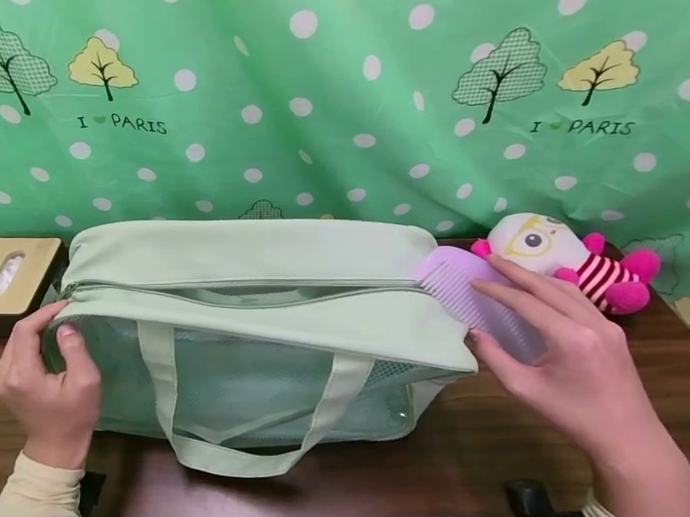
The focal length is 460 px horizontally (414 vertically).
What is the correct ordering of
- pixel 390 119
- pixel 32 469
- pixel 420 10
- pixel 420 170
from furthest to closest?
pixel 420 170
pixel 390 119
pixel 420 10
pixel 32 469

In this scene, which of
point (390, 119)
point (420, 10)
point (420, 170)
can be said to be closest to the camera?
point (420, 10)

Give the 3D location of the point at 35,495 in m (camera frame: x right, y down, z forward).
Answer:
(-0.221, 0.193, 0.292)

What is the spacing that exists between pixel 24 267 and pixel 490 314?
22.62 inches

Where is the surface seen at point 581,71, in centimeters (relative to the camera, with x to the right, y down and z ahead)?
(26.9, -24.4, 61.1)

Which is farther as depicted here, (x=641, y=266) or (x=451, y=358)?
(x=641, y=266)

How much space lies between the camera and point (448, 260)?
14.91 inches

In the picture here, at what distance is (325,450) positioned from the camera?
19.80 inches

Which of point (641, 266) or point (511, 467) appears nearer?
point (511, 467)

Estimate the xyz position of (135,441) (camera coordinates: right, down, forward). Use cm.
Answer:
(-23.0, 22.8, 47.2)

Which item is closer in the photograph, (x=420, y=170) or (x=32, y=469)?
(x=32, y=469)

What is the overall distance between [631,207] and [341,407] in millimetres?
591

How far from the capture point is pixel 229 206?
66.5cm

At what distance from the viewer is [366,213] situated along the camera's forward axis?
2.300ft

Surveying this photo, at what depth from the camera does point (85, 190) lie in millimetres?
594

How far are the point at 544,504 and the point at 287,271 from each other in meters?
0.261

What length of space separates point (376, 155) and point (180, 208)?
0.962 feet

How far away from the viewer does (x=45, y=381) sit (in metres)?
0.289

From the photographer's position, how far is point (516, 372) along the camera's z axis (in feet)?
1.126

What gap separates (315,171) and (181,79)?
0.224 meters

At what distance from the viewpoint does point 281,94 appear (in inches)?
21.32

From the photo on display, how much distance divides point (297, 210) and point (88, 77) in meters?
0.357

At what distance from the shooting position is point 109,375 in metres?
0.447
